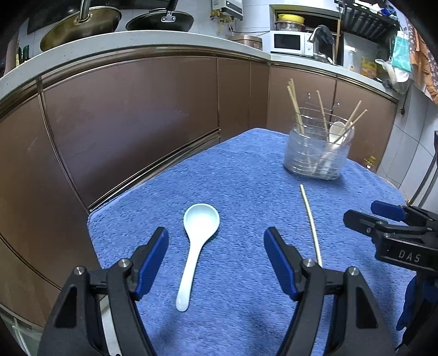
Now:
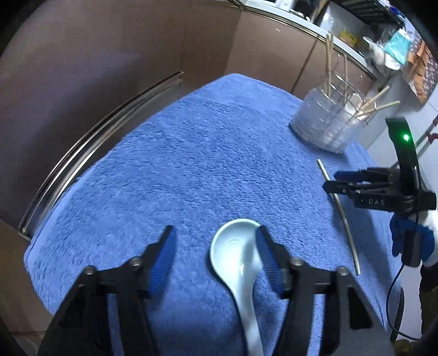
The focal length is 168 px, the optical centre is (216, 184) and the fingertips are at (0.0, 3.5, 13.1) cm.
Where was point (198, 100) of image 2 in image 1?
[216, 150]
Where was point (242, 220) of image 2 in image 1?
[212, 211]
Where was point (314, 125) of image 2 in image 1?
[297, 159]
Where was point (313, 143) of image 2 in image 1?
[301, 173]
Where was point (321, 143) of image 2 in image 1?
[308, 172]
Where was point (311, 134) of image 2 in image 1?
[297, 167]
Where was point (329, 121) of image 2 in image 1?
[310, 154]
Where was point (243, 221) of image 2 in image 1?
[212, 212]
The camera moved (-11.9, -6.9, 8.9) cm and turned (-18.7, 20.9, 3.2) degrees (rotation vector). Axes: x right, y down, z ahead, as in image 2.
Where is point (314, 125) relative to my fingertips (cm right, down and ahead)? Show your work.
Match in image 1: (297, 159)
Lens distortion: too large to triangulate
Depth ≈ 23.0 cm
Right of the camera ≈ 15.9 cm
Down from the camera ≈ -9.6 cm
Offset = (right, down, depth) - fingertips = (15.9, -9.6, 23.0) - (0.0, 3.5, 13.1) = (15.9, -13.1, 9.9) cm
Would the fingertips close on that exact spot? no
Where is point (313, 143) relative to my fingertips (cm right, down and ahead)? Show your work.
Match in image 1: (301, 173)
Lens distortion: too large to triangulate
Depth ≈ 25.0 cm
Right of the camera ≈ 16.7 cm
Down from the camera ≈ -7.1 cm
Offset = (right, down, depth) - fingertips = (16.7, -7.1, 25.0) - (0.0, 3.5, 13.1) = (16.7, -10.6, 11.9) cm
Would the fingertips close on that exact spot? no
